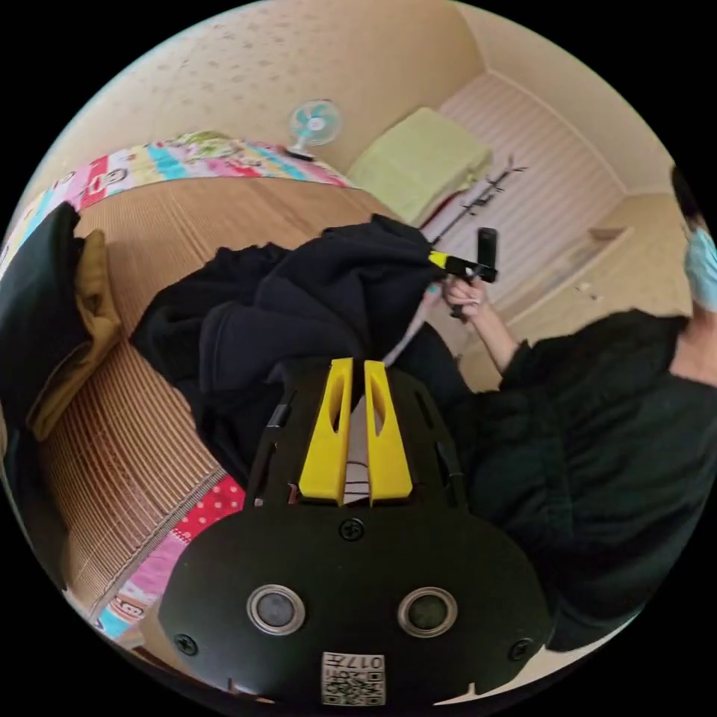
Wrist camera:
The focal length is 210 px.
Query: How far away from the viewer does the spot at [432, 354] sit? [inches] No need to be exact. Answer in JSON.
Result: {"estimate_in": 27}
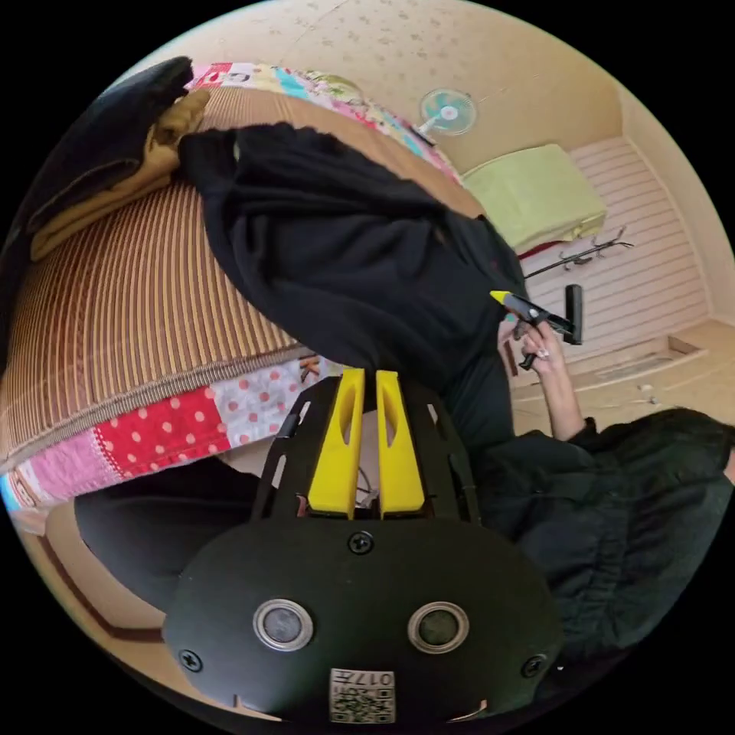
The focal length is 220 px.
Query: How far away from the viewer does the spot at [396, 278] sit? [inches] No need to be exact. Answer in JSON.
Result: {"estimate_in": 13}
